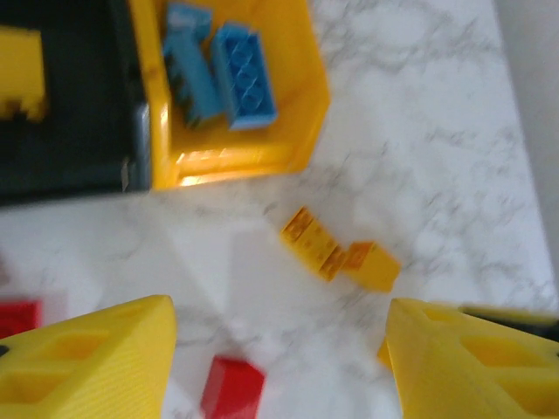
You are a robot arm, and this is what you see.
[request] If the picture were mirrored vertically, on which side of the yellow brick at (22, 83) would the red brick at (231, 388) show up, left or right?
[reply] right
[request] If you slide a card upward over the picture from the bottom, which of the yellow brick at (22, 83) or the red brick at (231, 388) disappears later?
[reply] the yellow brick
[request] If the red brick at (231, 388) were exchanged with the yellow brick at (22, 83), would the red brick at (231, 388) have to travel leftward in the camera's view?
[reply] yes
[request] To crop the yellow brick at (22, 83) out of the photo while keeping the red brick at (231, 388), which edge should you trim from: top or bottom?
[reply] top
[request] Suppose a robot drags the black bin at (79, 131) a little to the right. Relative to the image, is that away from the centre or toward the centre?
[reply] toward the centre
